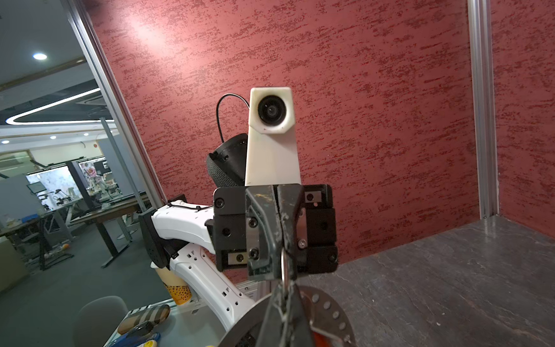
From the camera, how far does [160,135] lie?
0.639 m

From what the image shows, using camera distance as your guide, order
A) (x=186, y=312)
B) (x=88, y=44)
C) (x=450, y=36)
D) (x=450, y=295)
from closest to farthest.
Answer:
(x=450, y=295) → (x=88, y=44) → (x=450, y=36) → (x=186, y=312)

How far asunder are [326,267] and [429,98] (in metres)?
0.690

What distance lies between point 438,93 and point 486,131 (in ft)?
0.606

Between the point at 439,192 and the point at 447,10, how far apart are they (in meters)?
0.503

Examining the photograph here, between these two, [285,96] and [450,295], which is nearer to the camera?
[285,96]

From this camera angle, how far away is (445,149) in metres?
0.676

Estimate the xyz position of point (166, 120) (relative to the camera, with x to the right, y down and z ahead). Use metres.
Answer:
(-0.319, -0.143, 0.631)

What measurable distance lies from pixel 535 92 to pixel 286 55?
626mm

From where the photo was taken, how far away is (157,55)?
594 mm

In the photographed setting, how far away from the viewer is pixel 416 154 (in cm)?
67.7

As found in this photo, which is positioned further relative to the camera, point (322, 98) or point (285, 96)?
point (322, 98)

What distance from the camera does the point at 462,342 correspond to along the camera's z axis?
1.313 feet

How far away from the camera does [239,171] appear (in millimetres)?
255

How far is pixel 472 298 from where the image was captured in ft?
1.531

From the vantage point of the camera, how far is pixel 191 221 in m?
0.362

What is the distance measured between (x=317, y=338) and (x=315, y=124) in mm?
567

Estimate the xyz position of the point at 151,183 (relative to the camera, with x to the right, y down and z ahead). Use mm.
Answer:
(-370, 27, 646)

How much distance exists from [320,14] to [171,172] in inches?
23.59

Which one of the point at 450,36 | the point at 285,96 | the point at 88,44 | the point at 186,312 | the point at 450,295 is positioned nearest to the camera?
the point at 285,96

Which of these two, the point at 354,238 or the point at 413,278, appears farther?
the point at 354,238

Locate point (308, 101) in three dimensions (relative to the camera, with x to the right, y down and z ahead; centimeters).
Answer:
(9.2, -19.8, 63.1)

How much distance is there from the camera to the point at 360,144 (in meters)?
0.664
